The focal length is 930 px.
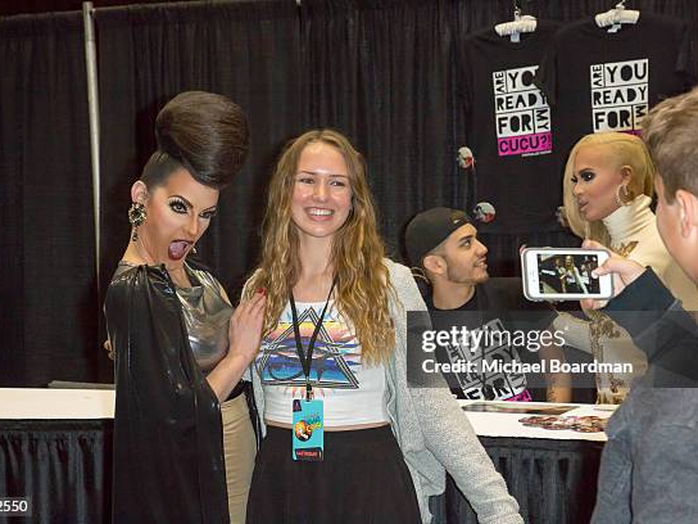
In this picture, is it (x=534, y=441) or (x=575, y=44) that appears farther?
(x=575, y=44)

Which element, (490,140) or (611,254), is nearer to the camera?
(611,254)

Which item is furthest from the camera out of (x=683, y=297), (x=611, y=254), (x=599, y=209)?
(x=599, y=209)

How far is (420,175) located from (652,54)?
4.03 ft

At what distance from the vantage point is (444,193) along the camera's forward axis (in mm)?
4601

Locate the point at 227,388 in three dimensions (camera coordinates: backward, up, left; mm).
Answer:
(-1799, -245, 235)

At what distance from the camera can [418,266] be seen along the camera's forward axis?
380cm

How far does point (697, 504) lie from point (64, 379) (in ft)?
15.1

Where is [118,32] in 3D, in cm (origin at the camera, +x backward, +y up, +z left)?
(-498, 123, 124)

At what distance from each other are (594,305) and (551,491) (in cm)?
96

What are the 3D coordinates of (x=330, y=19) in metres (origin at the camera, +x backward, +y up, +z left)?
(-4.73, 1.23, 0.09)

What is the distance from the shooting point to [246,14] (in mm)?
4825

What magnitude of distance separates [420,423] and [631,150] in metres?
1.69

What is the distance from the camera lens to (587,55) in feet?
13.5

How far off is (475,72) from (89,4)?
1933 millimetres

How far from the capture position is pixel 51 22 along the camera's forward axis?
16.8ft

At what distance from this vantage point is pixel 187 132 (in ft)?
5.96

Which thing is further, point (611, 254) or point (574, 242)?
point (574, 242)

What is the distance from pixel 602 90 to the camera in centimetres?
409

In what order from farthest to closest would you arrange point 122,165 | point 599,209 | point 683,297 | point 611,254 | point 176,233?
point 122,165, point 599,209, point 683,297, point 176,233, point 611,254

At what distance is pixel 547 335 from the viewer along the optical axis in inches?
113

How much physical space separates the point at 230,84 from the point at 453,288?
196cm

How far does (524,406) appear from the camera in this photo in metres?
2.79
